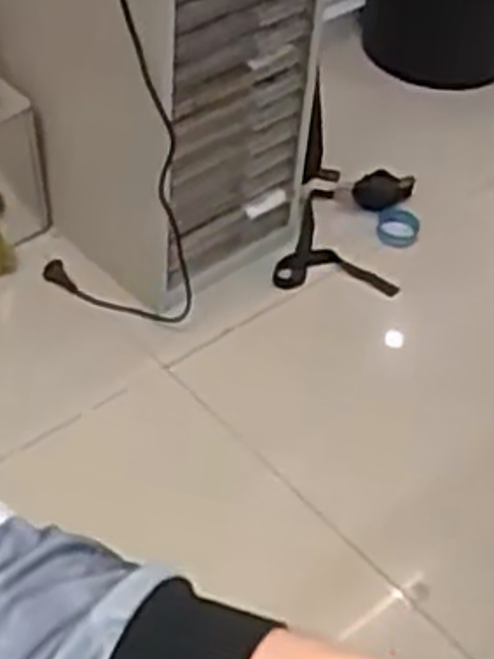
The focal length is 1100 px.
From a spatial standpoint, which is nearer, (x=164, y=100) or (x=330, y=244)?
(x=164, y=100)

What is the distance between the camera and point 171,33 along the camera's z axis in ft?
4.380

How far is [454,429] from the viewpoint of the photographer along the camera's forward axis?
1.602 metres

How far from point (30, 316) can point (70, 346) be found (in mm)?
83

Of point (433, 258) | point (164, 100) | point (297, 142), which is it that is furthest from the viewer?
point (433, 258)

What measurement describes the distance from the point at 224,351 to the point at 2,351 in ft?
1.161

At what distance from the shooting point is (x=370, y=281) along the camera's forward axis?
5.620ft

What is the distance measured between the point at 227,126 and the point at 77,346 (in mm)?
399

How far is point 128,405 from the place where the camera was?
63.01 inches

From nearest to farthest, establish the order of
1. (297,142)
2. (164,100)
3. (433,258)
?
(164,100) → (297,142) → (433,258)

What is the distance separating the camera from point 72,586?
0.356m

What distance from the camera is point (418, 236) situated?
176.5cm

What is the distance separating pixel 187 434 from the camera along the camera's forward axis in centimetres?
157.3

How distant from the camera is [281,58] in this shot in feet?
4.886

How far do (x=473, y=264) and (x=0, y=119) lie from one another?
2.524 feet

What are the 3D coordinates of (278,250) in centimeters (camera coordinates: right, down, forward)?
(4.7, -12.2, 168.0)

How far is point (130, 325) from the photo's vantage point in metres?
1.611

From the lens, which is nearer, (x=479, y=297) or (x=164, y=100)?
(x=164, y=100)

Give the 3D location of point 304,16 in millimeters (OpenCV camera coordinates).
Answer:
(75, -414, 1453)

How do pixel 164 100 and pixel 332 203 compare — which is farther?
pixel 332 203

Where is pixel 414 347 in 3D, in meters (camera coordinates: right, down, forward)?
(0.251, 0.027, 1.675)

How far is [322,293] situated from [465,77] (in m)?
0.704

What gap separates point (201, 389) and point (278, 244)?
0.277 meters
